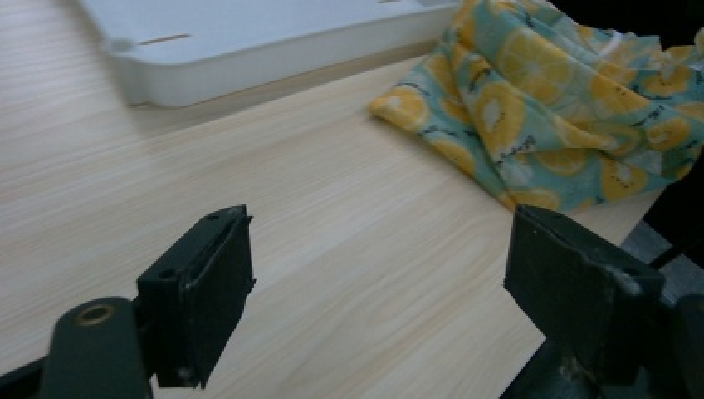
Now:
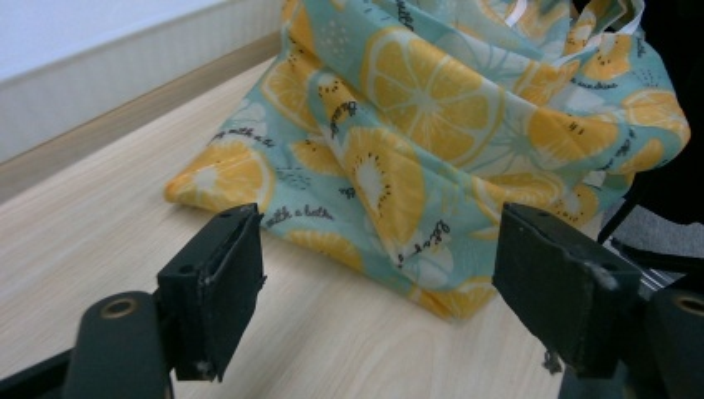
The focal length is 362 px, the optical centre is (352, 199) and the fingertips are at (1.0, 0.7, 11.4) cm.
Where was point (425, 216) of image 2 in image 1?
[522, 132]
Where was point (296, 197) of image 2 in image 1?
[441, 123]
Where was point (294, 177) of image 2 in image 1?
[440, 114]
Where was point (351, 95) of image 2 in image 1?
[489, 65]
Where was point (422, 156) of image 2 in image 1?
[526, 99]
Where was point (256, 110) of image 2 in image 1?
[420, 77]
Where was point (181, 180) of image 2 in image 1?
[380, 100]
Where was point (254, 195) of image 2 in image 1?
[419, 115]
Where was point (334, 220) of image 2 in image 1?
[460, 141]
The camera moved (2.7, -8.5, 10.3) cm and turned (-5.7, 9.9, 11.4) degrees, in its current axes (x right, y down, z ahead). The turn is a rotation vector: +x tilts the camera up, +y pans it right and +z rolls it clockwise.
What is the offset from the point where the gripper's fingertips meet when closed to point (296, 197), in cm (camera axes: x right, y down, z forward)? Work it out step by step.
Match in image 1: (441, 123)
Lens distortion: small
Without the rotation = (441, 123) rotated by (5.7, -9.9, -11.4) degrees = (358, 77)
Shift in y = 77 - 197 = -120 px
Pixels from centre = 77 - 199 = -122 px
Depth = (focal length * move down - pixels from centre * move ahead) / shift = (362 * (-8.5) - (-122) * 10.3) / (-120) = (-3077 - (-1256.6)) / (-120) = -1820.4 / (-120) = 15.2 cm
Right of the camera = (x - centre x) * depth / focal length = (296 - 352) * 15.2 / 362 = -2.4 cm
Down from the camera = (y - centre y) * depth / focal length = (197 - 199) * 15.2 / 362 = -0.1 cm
From the fingertips = (right, down, depth) - fingertips = (-2.4, -0.1, 15.2) - (1.0, 0.7, 11.4) = (-3.4, -0.8, 3.8) cm
Would the fingertips close on that exact spot? no
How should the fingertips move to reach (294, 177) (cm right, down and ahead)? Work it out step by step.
Match in image 1: (440, 114)
Lens distortion: small
Without the rotation = (440, 114) rotated by (5.7, -9.9, -11.4) degrees = (356, 68)
Shift in y = 68 - 177 = -109 px
Pixels from centre = 68 - 199 = -131 px
Depth = (focal length * move down - pixels from centre * move ahead) / shift = (362 * (-8.5) - (-131) * 10.3) / (-109) = (-3077 - (-1349.3)) / (-109) = -1727.7 / (-109) = 15.9 cm
Right of the camera = (x - centre x) * depth / focal length = (294 - 352) * 15.9 / 362 = -2.5 cm
Down from the camera = (y - centre y) * depth / focal length = (177 - 199) * 15.9 / 362 = -1.0 cm
From the fingertips = (right, down, depth) - fingertips = (-2.5, -1.0, 15.9) - (1.0, 0.7, 11.4) = (-3.5, -1.7, 4.5) cm
Would the fingertips close on that exact spot? no
